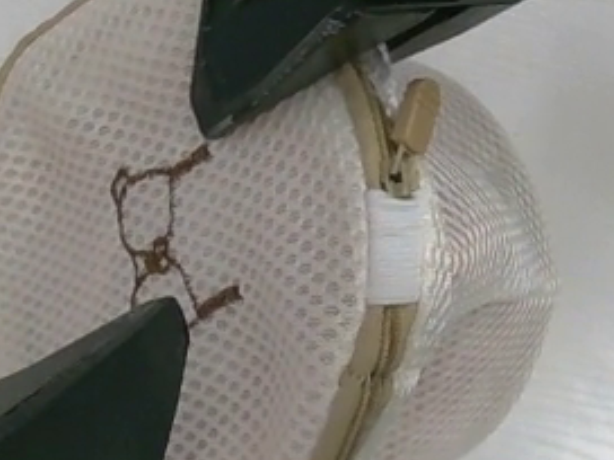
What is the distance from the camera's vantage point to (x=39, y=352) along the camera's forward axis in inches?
10.02

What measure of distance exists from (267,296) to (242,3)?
0.066 metres

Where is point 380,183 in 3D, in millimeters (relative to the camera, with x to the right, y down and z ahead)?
(16, -10, 191)

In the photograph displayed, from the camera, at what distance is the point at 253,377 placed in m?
0.210

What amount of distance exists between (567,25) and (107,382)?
0.311 m

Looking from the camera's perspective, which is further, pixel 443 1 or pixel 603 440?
pixel 603 440

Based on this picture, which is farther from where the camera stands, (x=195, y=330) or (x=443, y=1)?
(x=195, y=330)

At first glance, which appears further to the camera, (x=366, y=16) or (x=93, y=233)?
(x=93, y=233)

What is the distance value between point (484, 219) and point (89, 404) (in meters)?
0.139

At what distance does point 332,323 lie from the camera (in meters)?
0.195

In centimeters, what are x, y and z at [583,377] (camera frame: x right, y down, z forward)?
(10.9, 5.8, 33.9)

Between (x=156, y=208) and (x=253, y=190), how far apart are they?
0.031 metres

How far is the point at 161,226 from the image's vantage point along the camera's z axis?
22.9 centimetres

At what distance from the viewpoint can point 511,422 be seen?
33.5 centimetres

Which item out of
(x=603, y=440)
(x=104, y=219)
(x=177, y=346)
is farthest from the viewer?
(x=603, y=440)

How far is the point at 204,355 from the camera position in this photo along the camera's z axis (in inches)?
8.62

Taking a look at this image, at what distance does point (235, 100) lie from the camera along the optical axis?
8.09 inches

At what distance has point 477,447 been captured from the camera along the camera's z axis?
334mm

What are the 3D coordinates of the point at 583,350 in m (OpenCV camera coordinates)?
(0.110, 0.048, 0.342)

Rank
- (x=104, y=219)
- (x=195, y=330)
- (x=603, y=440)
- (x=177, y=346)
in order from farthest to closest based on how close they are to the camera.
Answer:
1. (x=603, y=440)
2. (x=104, y=219)
3. (x=195, y=330)
4. (x=177, y=346)

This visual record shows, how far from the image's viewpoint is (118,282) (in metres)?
0.237

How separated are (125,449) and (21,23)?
293mm

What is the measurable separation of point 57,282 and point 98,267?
16mm
